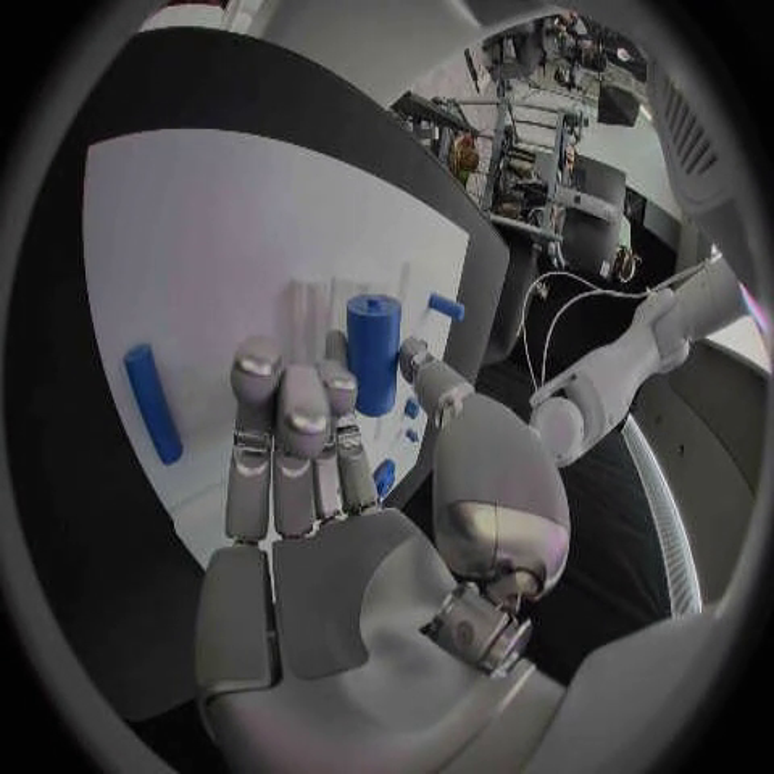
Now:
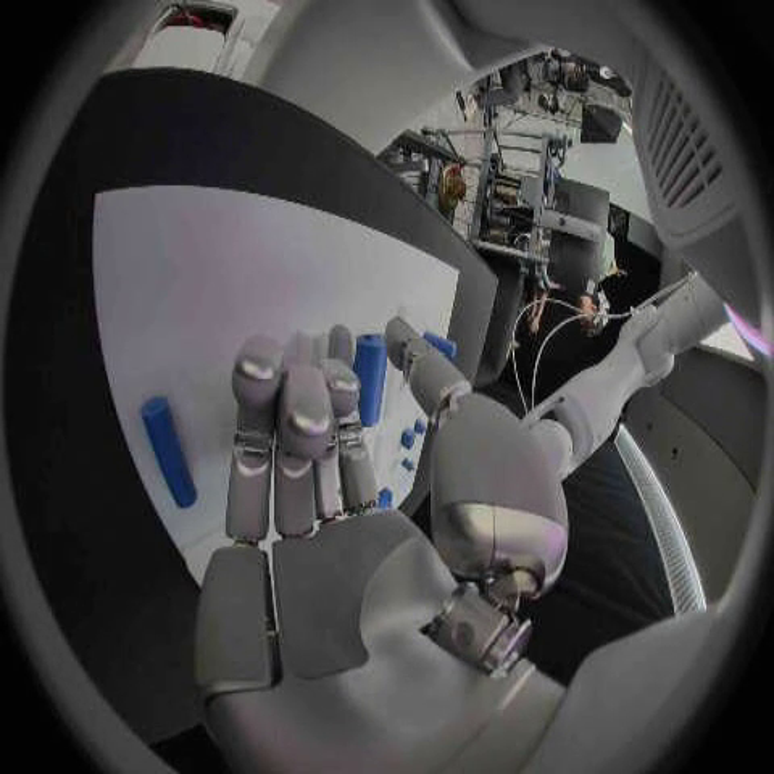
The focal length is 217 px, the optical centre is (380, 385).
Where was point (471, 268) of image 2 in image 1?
[483, 237]
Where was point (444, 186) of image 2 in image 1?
[455, 157]
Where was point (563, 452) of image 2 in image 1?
[574, 432]
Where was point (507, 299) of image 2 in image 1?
[518, 274]
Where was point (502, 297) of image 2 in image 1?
[513, 271]
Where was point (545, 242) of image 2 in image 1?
[560, 219]
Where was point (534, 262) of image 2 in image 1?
[547, 238]
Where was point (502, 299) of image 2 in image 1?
[513, 273]
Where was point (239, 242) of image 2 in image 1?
[237, 187]
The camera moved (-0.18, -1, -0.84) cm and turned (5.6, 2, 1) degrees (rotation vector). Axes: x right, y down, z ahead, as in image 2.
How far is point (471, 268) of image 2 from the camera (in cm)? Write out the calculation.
Same point in image 1: (483, 237)
Lens distortion: too large to triangulate
Estimated depth ≈ 36.9 cm
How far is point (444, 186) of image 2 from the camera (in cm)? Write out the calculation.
Same point in image 1: (455, 157)
Lens distortion: too large to triangulate
Estimated depth ≈ 127.8 cm
